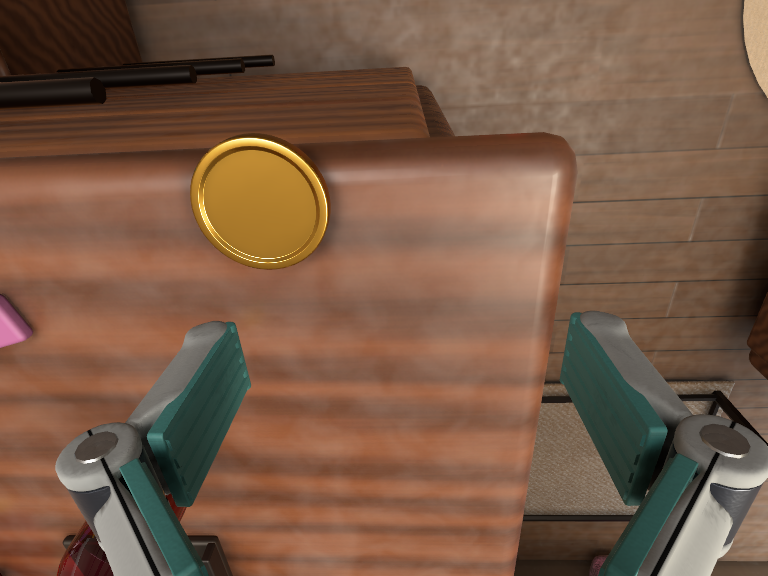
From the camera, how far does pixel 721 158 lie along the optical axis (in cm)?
116.5

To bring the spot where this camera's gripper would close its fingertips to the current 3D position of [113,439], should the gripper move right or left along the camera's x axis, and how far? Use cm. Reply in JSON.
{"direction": "left", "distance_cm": 6.0}

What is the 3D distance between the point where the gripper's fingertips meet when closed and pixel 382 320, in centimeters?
16.1

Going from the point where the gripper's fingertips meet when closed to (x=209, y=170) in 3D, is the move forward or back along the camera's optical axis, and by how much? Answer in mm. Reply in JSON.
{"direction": "forward", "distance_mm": 102}

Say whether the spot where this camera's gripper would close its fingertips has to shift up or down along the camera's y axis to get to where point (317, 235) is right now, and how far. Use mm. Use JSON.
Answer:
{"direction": "up", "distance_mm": 48}

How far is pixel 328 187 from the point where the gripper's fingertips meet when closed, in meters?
0.14

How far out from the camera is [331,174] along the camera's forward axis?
0.25 m

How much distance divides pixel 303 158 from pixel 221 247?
7.3cm

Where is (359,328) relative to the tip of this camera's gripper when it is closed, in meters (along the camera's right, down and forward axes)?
(-0.022, 0.009, 0.165)

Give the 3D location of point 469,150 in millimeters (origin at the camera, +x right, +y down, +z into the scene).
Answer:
(47, -76, 248)

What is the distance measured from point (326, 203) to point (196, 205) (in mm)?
72

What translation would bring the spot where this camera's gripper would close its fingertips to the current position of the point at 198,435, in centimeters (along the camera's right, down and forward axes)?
(-5.0, 1.7, -2.6)

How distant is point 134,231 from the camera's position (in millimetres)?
271

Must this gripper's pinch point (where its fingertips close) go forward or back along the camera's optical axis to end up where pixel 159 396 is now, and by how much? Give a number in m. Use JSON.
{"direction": "back", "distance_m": 0.032}

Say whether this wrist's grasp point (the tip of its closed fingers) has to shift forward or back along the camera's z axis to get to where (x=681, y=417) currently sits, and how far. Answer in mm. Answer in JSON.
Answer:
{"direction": "back", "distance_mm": 44}

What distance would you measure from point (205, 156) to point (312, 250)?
74 millimetres

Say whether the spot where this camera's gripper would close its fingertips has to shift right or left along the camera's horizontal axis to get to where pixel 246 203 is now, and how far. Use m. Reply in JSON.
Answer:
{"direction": "left", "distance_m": 0.081}

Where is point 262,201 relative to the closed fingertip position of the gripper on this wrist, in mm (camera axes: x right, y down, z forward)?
(-72, -66, 110)

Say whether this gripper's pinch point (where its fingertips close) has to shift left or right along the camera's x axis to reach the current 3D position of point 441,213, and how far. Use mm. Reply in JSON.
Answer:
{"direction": "right", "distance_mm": 28}

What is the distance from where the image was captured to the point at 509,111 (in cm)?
112.8
